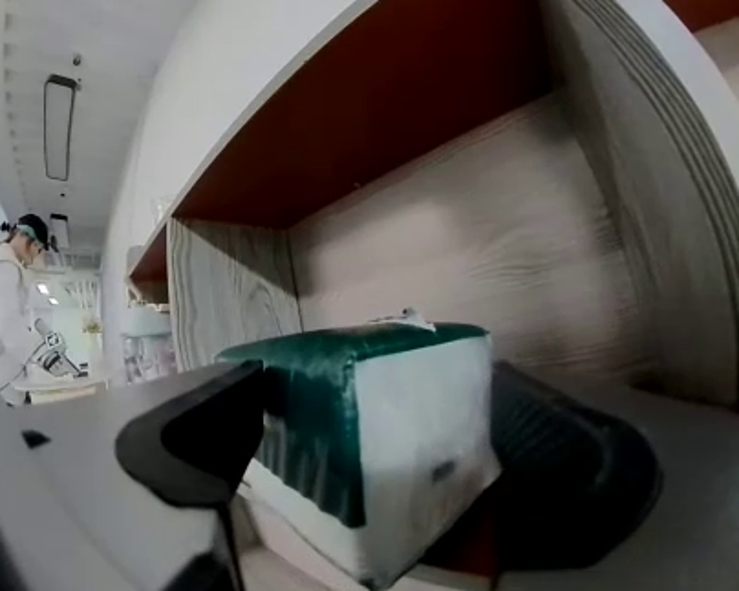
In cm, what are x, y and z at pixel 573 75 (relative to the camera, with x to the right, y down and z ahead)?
(10.1, -10.0, 8.7)

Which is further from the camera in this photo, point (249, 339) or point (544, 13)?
point (249, 339)

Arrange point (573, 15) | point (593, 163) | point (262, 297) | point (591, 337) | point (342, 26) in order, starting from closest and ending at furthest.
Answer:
1. point (573, 15)
2. point (342, 26)
3. point (593, 163)
4. point (591, 337)
5. point (262, 297)

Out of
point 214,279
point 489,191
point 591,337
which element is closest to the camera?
point 591,337

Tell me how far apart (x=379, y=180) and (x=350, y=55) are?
13.4cm

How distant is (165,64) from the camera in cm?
100.0

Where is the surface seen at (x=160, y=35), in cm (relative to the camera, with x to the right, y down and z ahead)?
(-134.4, -151.8, 96.7)

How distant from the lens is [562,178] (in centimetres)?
14.3

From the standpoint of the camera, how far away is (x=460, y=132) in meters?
0.173

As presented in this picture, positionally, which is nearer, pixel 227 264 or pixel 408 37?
pixel 408 37

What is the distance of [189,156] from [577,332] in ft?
2.577

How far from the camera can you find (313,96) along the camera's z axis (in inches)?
4.54

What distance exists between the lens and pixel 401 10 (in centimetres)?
7.2

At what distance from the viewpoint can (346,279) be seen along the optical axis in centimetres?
26.1

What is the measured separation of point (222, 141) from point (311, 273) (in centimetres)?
16.6

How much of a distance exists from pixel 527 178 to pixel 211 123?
613 millimetres

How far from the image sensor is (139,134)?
1.252 metres

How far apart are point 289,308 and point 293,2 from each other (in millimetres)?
494

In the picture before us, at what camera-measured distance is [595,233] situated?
0.452 feet

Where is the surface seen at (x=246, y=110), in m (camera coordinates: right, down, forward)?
(-0.071, -0.100, 0.123)

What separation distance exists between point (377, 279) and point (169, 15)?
2.062 m

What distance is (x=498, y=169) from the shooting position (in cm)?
16.6
